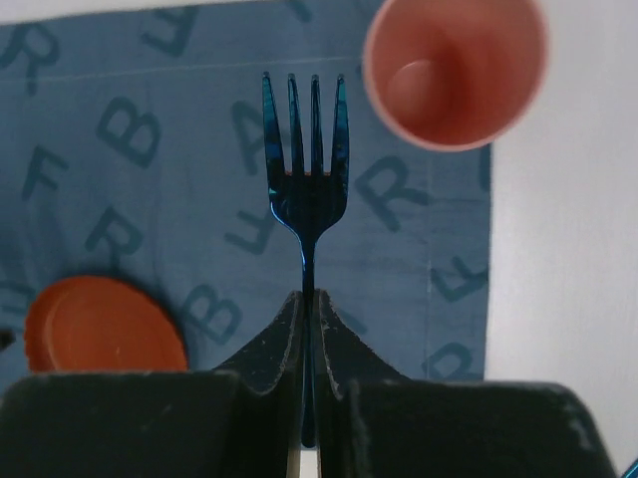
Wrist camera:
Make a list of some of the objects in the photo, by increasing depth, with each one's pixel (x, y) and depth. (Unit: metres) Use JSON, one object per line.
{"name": "pink cup", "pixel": [443, 75], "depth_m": 0.300}
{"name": "blue letter-print placemat", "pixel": [131, 143], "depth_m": 0.347}
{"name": "orange plate", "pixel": [78, 323], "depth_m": 0.393}

